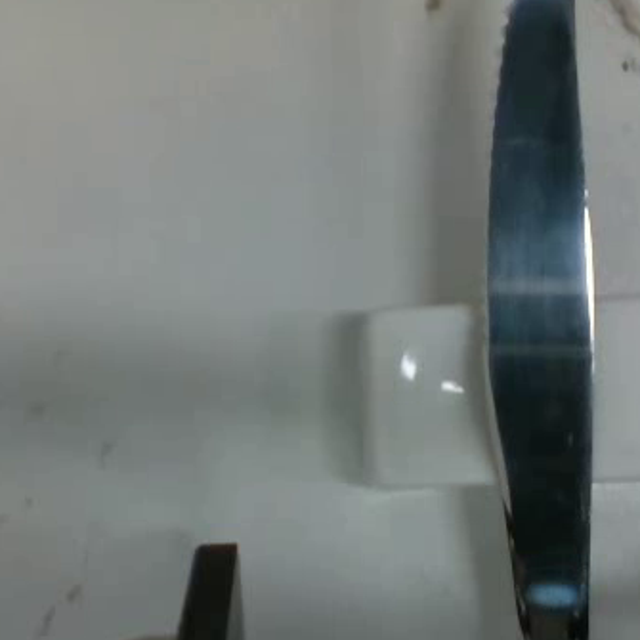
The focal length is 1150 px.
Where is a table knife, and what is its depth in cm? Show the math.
Location: (541, 354)
Endpoints: (488, 360), (593, 360)
Size in the image = 593 - 488 = 105 px
True size: about 1.7 cm
Distance = focal length * true size / size in the image = 1150 * 1.7 / 105 = 18.6 cm
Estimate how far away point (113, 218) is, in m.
0.216
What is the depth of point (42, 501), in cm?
21.7
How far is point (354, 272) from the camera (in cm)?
21.2
